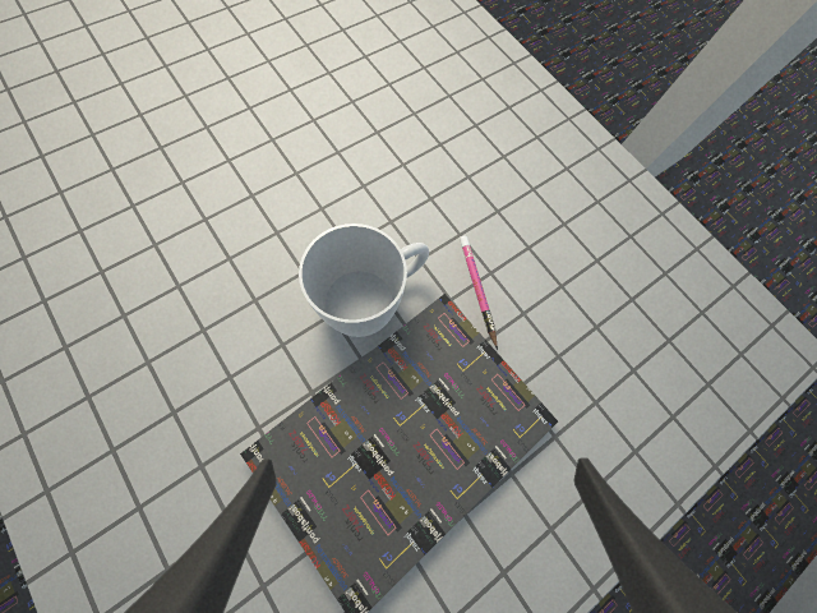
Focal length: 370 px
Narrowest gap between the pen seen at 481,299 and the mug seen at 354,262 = 5.5cm
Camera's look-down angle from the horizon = 72 deg
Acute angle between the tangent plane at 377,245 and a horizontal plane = 87 deg
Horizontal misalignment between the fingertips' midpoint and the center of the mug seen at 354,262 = 13.4cm
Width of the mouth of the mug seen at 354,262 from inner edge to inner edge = 8.0cm
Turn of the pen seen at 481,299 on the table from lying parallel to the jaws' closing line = 77 deg
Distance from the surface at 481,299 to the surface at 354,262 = 13.1cm
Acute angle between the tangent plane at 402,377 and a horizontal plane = 0 deg
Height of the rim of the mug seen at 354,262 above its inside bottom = 7.7cm
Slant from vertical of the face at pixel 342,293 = 90 deg
